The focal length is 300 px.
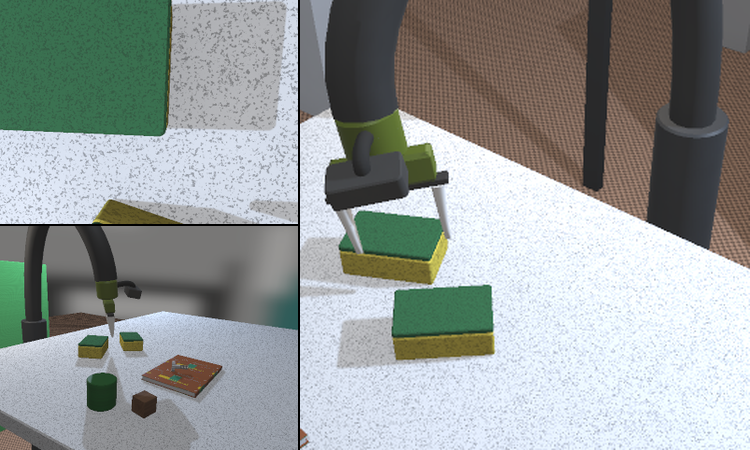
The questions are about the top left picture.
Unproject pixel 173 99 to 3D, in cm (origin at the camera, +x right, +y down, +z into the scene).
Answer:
(1.2, -0.6, 15.9)

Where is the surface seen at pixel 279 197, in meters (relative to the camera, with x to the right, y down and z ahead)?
(0.067, 0.044, 0.156)

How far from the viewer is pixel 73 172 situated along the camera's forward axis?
0.166 m

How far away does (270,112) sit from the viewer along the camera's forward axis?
0.508ft

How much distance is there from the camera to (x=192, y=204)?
0.527 ft

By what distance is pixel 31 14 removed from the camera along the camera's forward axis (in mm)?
127

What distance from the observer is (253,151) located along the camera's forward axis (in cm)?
15.6

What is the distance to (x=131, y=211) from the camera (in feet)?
0.509

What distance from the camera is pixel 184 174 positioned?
0.526 feet

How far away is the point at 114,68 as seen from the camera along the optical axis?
125 millimetres

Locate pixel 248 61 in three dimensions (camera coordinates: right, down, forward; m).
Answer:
(0.049, -0.024, 0.155)

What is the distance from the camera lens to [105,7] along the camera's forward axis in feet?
0.408
